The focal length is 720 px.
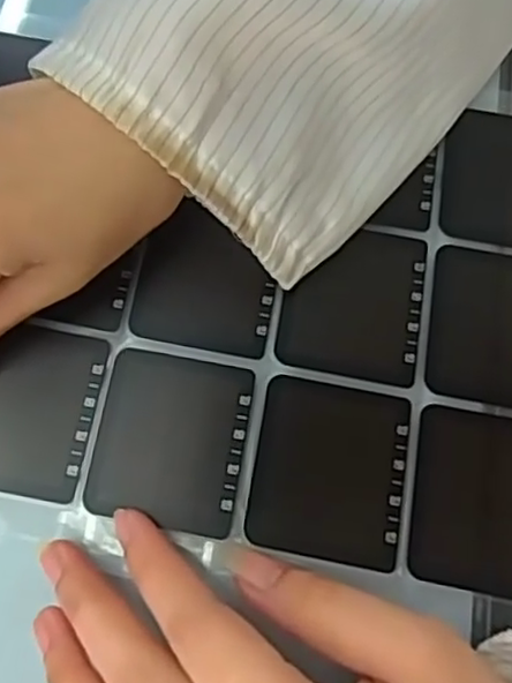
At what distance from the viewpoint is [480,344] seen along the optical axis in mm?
265

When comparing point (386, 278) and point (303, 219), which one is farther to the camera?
point (386, 278)

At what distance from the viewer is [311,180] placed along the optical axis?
0.240m

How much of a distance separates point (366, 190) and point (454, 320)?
57 mm

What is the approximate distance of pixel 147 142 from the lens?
211 millimetres

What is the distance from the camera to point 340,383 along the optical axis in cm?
25.9

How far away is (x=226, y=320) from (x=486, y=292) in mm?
95

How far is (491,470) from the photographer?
255 mm

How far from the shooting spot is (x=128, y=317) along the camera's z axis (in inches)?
10.26

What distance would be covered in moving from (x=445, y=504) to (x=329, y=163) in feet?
0.393

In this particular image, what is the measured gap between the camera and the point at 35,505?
247 mm

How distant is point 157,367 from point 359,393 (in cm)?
7.1

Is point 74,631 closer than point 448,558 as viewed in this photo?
Yes

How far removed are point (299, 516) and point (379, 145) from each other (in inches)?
5.06

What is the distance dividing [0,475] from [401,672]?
5.37 inches

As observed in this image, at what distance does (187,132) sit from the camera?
0.215m

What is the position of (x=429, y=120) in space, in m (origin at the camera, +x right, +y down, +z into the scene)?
(0.063, -0.081, 0.257)

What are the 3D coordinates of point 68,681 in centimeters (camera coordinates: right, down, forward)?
(-5.4, 9.5, 22.0)

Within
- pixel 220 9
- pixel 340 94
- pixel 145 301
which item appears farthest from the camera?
pixel 145 301

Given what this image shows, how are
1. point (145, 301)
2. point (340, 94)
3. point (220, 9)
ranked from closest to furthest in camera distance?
point (220, 9) < point (340, 94) < point (145, 301)

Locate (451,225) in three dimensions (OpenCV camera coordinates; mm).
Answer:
(74, -44, 273)

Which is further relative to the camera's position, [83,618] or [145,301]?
[145,301]

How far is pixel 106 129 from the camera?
211 mm
